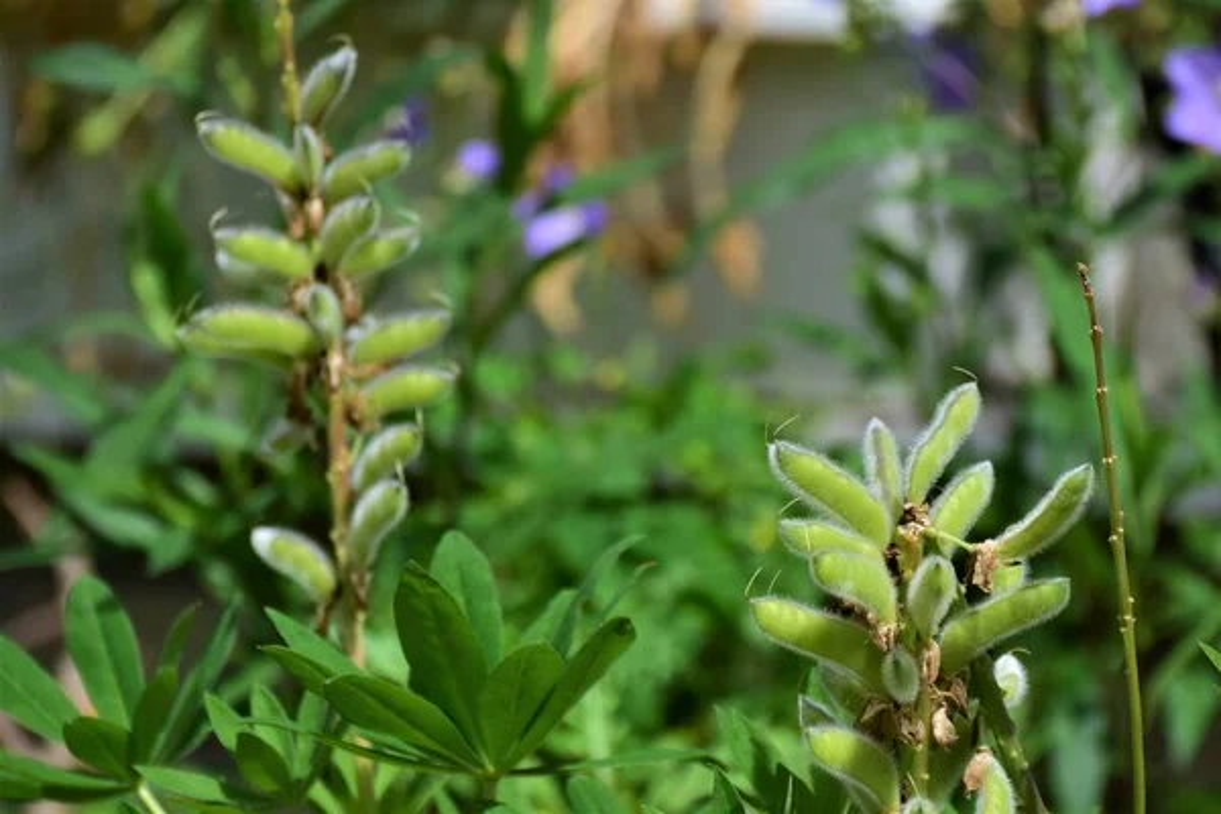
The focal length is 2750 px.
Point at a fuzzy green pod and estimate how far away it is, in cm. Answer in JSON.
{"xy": [249, 332], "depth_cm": 73.9}
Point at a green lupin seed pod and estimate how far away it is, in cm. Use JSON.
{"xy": [821, 637], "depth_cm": 61.2}
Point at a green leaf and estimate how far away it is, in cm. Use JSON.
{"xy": [440, 650], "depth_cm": 66.6}
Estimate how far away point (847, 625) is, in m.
0.611
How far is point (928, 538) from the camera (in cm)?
61.8
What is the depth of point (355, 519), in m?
0.732
